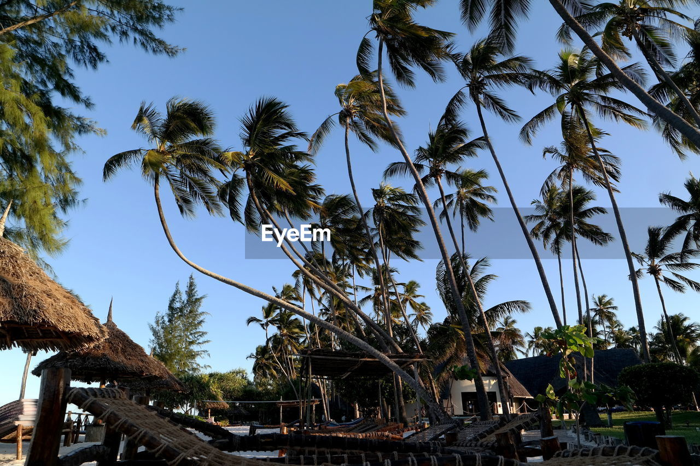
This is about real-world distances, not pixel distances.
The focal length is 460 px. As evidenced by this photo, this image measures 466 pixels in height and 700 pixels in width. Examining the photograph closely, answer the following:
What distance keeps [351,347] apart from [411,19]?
1397cm

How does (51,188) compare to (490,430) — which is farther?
(51,188)

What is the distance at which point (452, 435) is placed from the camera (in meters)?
5.66

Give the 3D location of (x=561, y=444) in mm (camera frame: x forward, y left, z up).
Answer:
(5742, -2651, -2654)

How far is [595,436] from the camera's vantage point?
7.84m

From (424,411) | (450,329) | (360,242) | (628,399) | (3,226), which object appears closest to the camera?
(628,399)

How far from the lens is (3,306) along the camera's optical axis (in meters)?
6.60

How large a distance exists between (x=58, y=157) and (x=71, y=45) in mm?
2772

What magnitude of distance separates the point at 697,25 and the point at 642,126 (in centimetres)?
287

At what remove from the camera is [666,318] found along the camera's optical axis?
23.0 meters

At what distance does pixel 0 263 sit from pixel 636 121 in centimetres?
1619

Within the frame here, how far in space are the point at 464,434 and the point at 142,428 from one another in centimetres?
551

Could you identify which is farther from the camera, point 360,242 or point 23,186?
point 360,242

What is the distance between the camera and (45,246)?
370 inches

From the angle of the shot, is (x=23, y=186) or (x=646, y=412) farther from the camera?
(x=646, y=412)

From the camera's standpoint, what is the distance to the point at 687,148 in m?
13.9

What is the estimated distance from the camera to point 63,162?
962 centimetres

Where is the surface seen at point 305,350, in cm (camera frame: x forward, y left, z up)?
(1044, 100, -267)

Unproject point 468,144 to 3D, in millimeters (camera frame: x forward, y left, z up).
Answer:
(16234, -4188, 3133)

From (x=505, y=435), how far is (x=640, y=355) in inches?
1307

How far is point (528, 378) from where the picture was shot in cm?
3066

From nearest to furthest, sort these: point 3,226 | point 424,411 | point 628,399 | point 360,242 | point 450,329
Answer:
point 628,399, point 3,226, point 450,329, point 360,242, point 424,411

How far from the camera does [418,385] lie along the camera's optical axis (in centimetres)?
1179
